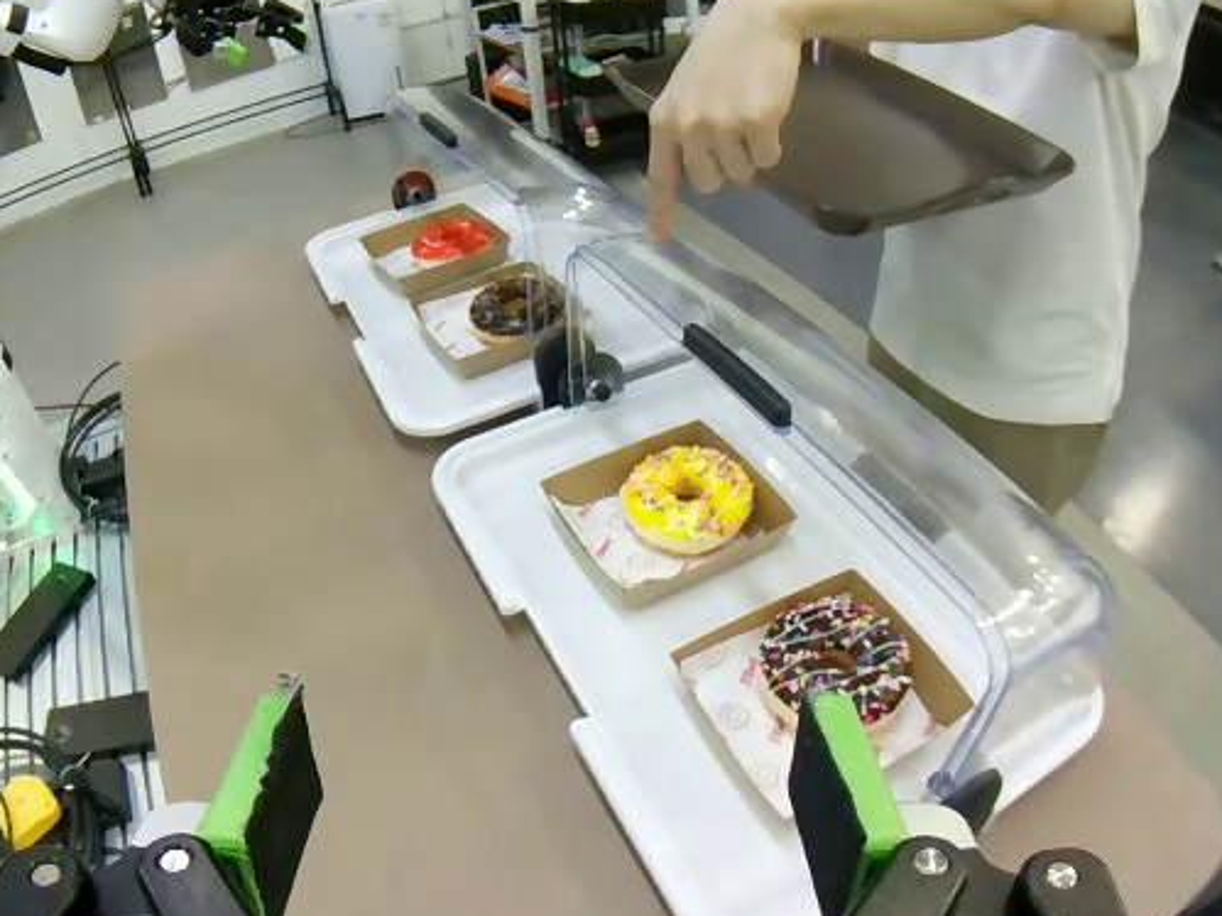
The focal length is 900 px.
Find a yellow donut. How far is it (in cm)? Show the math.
Location: (686, 498)
Edge pixels: (637, 533), (739, 465)
Span in the image = √((739 - 637)² + (533 - 465)²) = 123 px
Physical span ≈ 9.1 cm
Distance from the camera = focal length · physical span / span in the image = 900 · 9.1 / 123 = 66.6 cm
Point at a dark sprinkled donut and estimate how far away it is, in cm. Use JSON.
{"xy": [833, 645], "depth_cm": 51.4}
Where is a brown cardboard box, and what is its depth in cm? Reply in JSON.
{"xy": [593, 481], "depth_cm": 68.5}
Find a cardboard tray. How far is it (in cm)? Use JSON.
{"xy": [491, 358], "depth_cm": 81.3}
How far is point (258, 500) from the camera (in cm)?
74.7
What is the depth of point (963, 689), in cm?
47.9
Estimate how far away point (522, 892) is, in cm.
46.6
